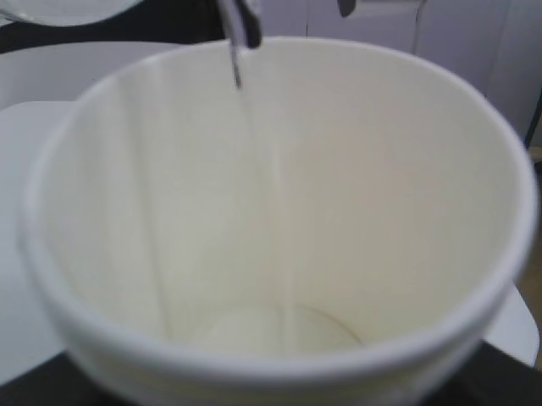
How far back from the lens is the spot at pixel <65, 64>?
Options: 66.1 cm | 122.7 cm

66.1 cm

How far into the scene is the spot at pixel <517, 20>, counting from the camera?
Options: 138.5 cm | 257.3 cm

138.5 cm

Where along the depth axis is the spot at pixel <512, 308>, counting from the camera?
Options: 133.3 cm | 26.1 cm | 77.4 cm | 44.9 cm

26.1 cm

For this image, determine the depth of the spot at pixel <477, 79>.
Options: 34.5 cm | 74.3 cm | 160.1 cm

160.1 cm

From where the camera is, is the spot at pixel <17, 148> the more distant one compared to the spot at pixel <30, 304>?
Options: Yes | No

Yes

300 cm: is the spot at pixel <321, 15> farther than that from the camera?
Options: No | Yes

No

